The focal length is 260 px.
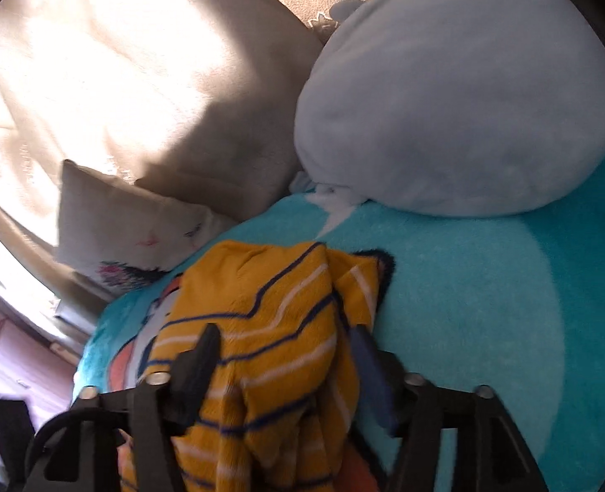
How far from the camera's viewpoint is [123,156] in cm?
34.8

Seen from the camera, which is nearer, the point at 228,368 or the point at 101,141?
the point at 228,368

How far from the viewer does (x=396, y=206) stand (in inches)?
8.16

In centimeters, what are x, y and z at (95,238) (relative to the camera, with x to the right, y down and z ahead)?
(-32.4, -1.6, 31.0)

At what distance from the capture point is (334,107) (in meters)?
0.181

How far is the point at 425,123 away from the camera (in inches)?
5.07

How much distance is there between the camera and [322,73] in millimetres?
183

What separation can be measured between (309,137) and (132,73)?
273mm

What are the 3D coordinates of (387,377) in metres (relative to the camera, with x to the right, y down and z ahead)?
(0.028, 0.042, 0.072)

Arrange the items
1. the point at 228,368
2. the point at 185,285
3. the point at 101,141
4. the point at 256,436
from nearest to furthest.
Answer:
1. the point at 256,436
2. the point at 228,368
3. the point at 185,285
4. the point at 101,141

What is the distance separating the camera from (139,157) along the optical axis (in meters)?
0.348

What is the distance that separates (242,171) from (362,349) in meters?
0.376

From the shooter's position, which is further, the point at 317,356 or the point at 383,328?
the point at 383,328

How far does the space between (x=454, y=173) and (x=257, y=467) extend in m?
0.207

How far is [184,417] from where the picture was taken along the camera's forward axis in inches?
2.25

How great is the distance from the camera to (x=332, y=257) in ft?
0.677

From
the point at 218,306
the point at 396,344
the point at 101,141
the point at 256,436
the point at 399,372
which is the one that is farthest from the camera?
the point at 101,141

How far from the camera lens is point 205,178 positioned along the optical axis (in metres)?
0.400

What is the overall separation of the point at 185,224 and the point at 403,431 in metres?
0.408

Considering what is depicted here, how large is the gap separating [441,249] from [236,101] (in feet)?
0.990

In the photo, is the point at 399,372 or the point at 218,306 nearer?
the point at 399,372

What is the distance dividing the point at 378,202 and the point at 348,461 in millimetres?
223

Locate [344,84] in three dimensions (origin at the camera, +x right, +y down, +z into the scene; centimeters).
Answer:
(3.2, -11.7, 15.9)
